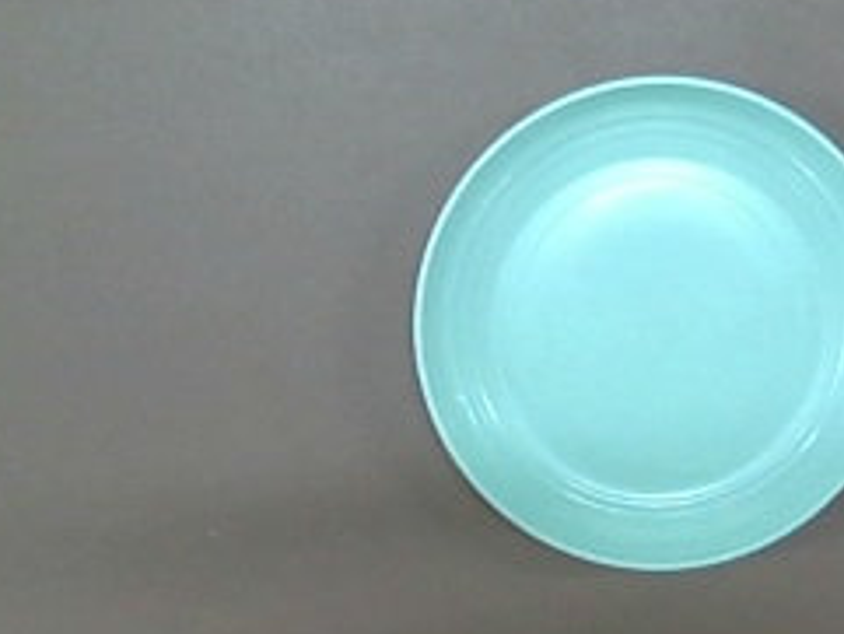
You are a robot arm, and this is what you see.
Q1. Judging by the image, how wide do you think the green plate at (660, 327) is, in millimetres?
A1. around 197 mm

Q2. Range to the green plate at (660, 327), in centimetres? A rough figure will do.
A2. around 56 cm

